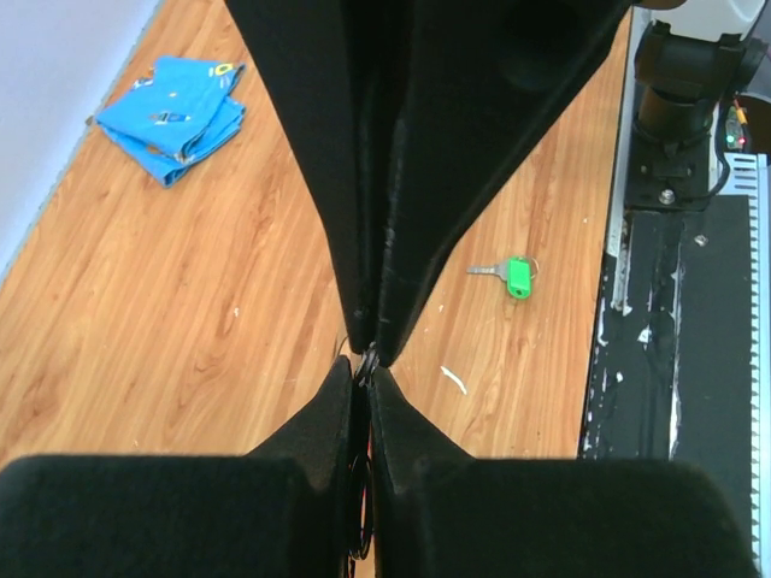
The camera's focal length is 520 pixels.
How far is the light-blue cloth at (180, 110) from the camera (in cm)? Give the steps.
Actual size ≈ 18.8 cm
Opposite edges: (131, 156), (232, 64)
Size in pixels = √((232 - 131)² + (156 - 64)²) = 137 px
Distance from the camera = focal length · actual size / size in pixels = 520 · 18.8 / 137 = 71.4 cm
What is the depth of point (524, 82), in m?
0.051
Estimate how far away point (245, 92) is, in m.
0.706
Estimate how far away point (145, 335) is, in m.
0.578
